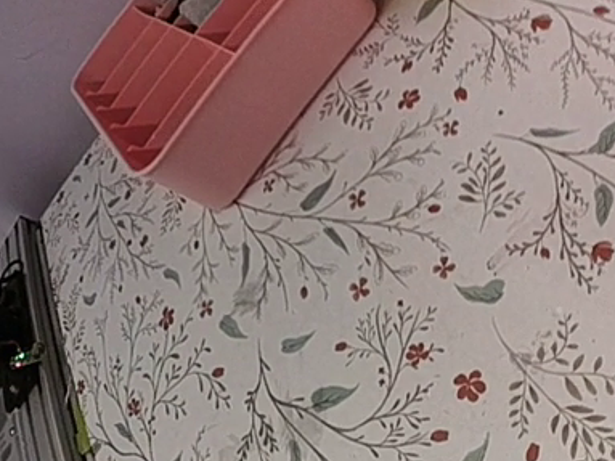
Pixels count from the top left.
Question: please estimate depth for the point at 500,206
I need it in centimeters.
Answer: 28.9 cm.

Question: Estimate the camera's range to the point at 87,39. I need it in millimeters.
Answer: 659 mm.

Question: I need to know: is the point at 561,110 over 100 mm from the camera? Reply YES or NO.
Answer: YES.

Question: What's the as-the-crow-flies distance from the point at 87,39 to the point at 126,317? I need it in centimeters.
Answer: 40.7 cm.

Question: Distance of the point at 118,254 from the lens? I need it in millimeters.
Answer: 515 mm.

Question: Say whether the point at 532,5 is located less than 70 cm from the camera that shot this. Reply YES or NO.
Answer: YES.

